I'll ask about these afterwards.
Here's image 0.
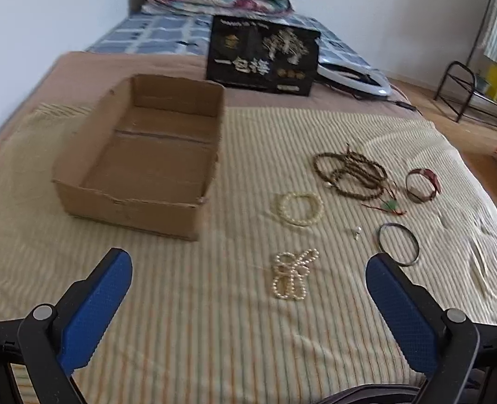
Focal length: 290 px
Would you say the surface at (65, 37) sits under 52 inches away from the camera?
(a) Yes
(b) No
a
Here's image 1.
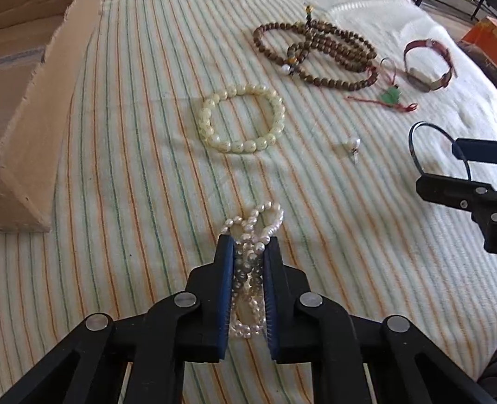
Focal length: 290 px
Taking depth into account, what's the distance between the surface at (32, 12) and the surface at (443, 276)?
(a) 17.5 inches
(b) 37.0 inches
a
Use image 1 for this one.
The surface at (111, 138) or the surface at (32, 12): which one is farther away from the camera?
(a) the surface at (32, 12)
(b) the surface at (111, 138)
a
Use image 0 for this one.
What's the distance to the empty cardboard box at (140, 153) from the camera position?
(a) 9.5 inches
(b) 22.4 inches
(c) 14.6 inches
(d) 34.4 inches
c
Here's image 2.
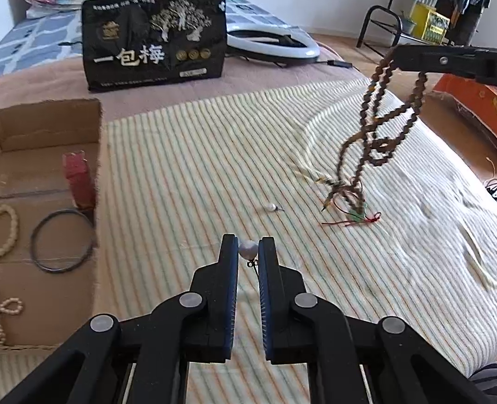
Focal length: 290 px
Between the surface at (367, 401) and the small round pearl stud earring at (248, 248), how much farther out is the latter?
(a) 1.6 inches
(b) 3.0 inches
b
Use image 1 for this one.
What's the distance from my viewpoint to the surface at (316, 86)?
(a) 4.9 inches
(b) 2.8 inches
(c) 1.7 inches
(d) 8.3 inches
d
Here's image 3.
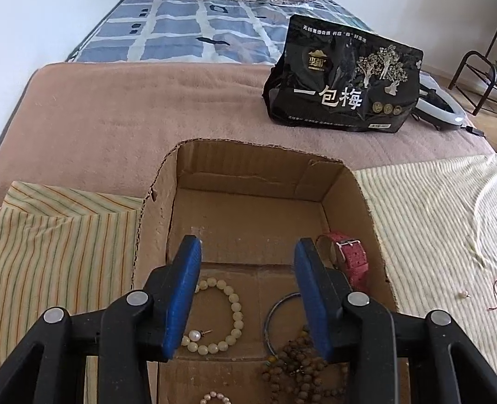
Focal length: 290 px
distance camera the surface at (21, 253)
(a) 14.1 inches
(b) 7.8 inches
b
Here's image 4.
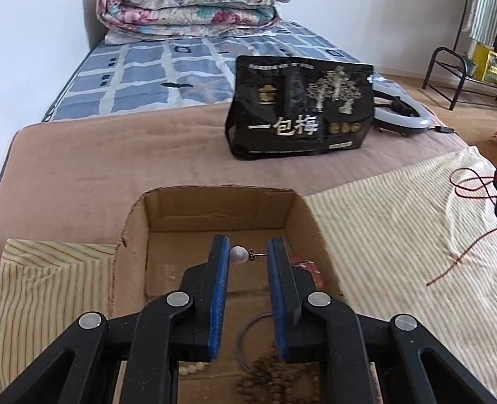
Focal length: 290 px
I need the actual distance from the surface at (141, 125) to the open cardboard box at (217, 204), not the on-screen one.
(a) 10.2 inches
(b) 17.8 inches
a
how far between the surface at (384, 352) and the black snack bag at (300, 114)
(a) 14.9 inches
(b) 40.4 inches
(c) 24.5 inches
a
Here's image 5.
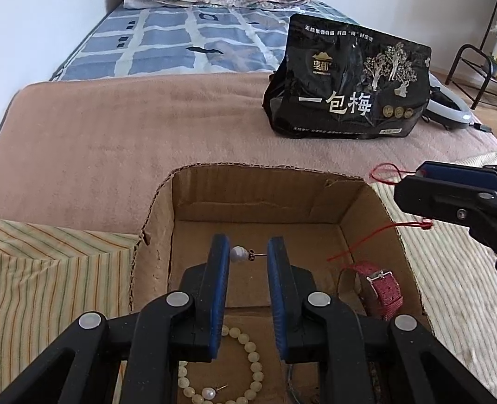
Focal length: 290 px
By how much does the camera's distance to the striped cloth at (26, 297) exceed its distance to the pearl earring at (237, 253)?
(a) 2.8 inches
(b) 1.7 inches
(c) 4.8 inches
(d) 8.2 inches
b
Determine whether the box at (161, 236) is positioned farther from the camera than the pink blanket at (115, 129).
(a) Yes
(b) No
b
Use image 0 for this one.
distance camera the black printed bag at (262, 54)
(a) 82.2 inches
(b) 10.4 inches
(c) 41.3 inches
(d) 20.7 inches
d
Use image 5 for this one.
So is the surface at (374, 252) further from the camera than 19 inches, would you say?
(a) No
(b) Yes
a
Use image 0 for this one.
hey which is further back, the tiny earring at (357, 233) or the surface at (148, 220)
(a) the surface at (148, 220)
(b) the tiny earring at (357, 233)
b
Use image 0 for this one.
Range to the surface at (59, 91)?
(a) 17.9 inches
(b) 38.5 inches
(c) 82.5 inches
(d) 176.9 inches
a
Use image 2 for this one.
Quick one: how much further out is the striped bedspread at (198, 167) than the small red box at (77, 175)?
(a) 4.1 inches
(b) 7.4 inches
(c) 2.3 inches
a
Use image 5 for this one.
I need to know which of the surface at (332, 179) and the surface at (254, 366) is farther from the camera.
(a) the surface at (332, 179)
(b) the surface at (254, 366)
a
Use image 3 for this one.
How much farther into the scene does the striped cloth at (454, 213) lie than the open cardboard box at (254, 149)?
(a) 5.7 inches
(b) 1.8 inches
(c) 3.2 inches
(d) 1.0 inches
c
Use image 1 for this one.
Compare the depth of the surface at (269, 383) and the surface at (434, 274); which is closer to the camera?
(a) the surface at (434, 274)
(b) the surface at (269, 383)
b
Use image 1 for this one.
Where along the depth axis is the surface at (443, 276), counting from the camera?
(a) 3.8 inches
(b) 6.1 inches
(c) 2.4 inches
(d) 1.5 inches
b
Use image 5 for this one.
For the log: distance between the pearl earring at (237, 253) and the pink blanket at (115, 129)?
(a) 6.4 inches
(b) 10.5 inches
b
